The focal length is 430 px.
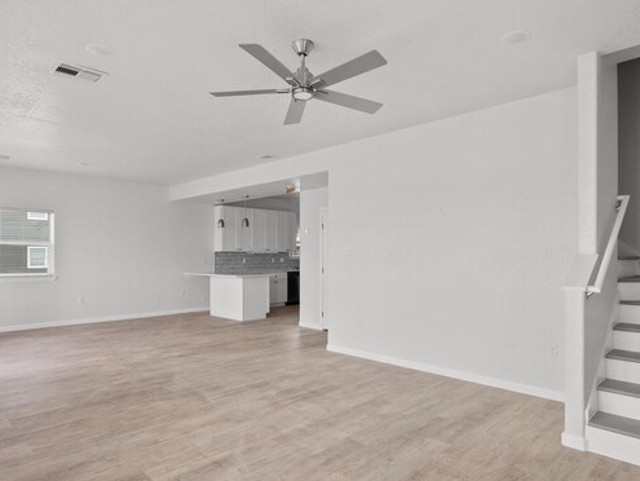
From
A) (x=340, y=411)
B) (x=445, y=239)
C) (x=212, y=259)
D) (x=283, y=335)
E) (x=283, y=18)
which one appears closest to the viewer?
(x=283, y=18)

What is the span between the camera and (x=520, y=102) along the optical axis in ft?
13.7

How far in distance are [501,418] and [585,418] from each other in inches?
27.3

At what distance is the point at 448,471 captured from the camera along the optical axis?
2.60 metres

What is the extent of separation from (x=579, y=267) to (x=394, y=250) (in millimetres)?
2348

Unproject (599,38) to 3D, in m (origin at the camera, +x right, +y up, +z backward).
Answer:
(1.94, 1.40, -3.03)

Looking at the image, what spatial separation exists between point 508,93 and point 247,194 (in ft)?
18.8

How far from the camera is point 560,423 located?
3.31 meters

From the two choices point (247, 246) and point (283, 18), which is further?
point (247, 246)

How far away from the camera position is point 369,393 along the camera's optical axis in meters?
4.07

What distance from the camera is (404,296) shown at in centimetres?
506

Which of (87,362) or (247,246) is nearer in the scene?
(87,362)

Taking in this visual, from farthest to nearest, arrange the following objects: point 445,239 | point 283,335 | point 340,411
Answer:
point 283,335
point 445,239
point 340,411

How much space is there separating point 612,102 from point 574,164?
55 centimetres

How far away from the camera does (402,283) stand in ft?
16.7

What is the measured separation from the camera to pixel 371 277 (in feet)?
17.9

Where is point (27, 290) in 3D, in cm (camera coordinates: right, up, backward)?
(-524, -90, -778)

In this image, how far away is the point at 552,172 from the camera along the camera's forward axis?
393cm

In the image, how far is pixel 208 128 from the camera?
5.29 metres

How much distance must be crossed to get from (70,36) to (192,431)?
9.76ft

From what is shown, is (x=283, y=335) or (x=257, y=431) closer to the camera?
(x=257, y=431)

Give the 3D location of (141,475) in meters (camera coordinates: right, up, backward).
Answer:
(-1.08, -1.43, -2.58)

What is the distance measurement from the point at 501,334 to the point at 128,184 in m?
7.86
